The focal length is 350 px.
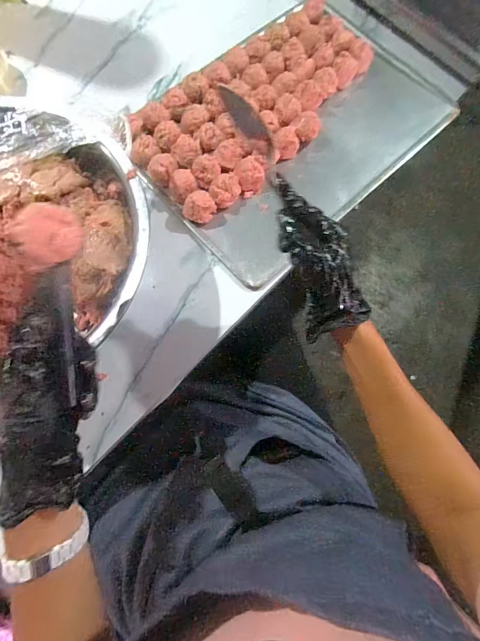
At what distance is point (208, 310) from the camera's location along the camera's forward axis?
471 mm

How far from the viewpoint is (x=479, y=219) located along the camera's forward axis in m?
1.153

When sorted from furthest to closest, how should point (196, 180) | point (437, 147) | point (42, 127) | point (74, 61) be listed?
point (437, 147)
point (74, 61)
point (196, 180)
point (42, 127)

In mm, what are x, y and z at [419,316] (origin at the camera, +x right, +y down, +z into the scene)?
(623, -13, 1232)

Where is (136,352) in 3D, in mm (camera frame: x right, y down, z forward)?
(-133, 42, 456)

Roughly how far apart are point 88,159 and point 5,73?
24.1cm

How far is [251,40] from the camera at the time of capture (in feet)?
1.837

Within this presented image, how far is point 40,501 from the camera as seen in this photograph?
0.246 metres

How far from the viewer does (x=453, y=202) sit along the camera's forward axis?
3.871ft

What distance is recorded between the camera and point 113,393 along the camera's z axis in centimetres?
44.5

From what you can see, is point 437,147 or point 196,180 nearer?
point 196,180

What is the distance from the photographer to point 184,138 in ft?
1.632

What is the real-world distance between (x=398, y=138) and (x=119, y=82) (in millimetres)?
446

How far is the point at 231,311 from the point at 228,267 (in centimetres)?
6.1

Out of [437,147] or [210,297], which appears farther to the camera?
[437,147]

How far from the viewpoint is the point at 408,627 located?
0.616 feet

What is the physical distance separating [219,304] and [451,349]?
104.7 centimetres

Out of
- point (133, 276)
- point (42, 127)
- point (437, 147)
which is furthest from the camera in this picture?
point (437, 147)

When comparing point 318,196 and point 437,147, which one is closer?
point 318,196

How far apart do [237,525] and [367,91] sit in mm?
643

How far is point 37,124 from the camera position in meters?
0.409

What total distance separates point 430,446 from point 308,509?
12.8cm

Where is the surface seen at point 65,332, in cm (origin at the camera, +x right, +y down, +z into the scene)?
(-13.6, 1.0, 27.6)
